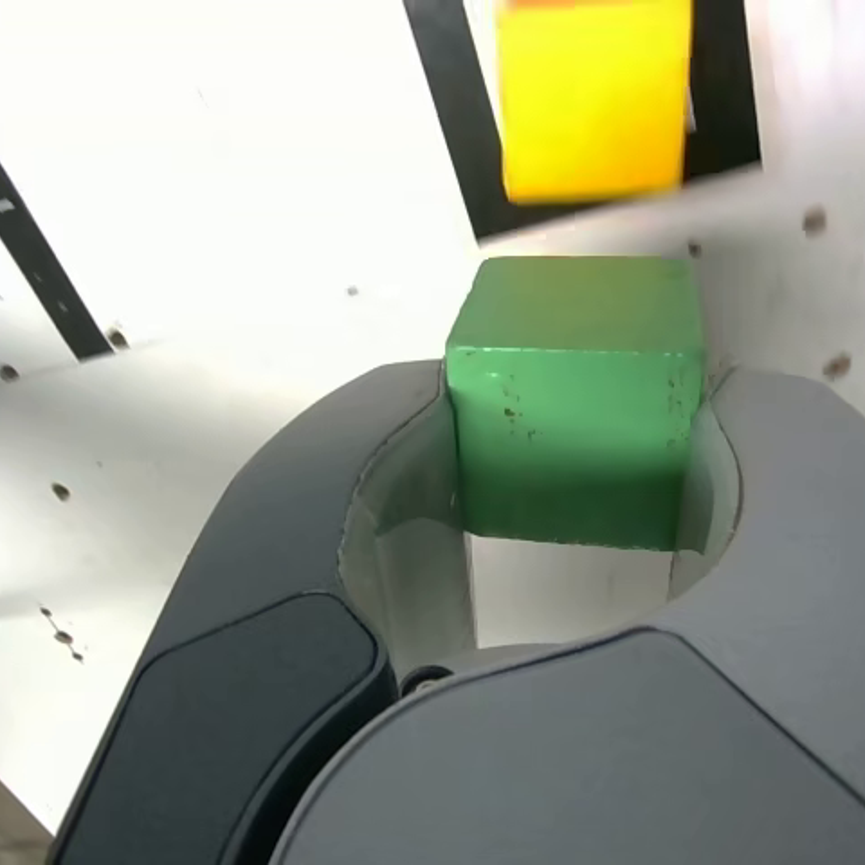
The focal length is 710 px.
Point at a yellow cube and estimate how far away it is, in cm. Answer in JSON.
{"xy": [593, 76], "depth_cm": 15.0}
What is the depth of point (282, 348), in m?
0.292
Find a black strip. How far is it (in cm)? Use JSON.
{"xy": [33, 256], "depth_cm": 28.9}
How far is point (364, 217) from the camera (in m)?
0.258
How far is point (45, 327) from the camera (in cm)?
30.7
